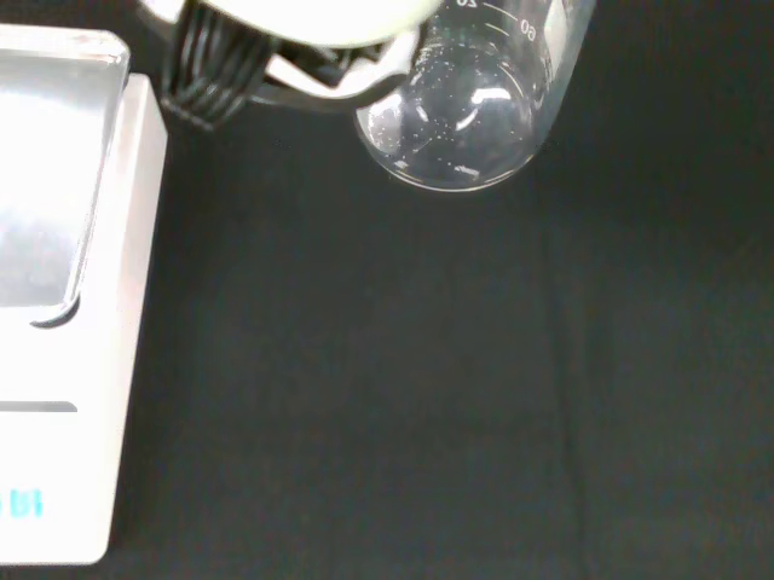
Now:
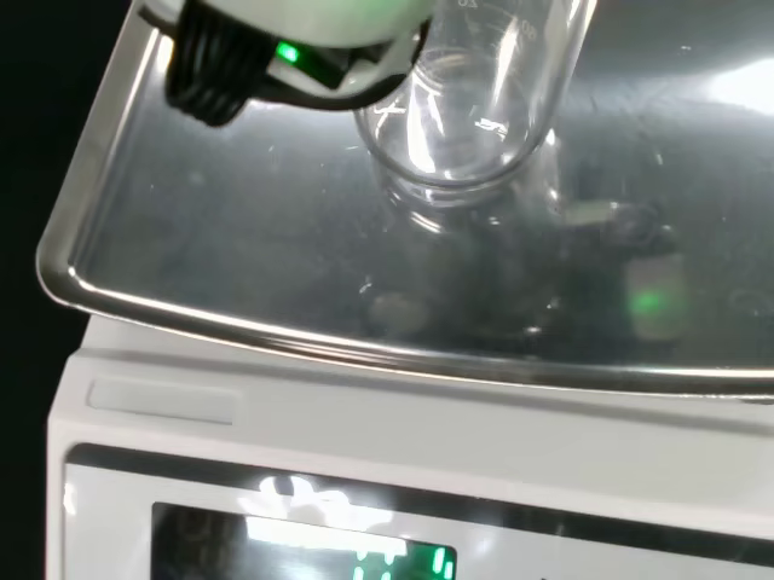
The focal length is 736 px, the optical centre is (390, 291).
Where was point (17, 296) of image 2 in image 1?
out of view
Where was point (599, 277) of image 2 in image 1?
out of view
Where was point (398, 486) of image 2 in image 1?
out of view
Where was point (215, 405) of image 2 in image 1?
out of view
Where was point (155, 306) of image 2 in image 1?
out of view
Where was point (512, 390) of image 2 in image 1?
out of view
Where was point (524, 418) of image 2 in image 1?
out of view
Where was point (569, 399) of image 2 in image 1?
out of view
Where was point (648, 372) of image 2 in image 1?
out of view
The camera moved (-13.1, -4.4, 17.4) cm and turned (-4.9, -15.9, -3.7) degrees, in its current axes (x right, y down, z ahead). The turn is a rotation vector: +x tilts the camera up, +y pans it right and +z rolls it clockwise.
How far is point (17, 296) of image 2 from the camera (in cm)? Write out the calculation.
In image 1: out of view, so can't triangulate
Depth ≈ 21.3 cm
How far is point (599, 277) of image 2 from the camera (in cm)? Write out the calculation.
In image 1: out of view, so can't triangulate
Depth ≈ 16.9 cm
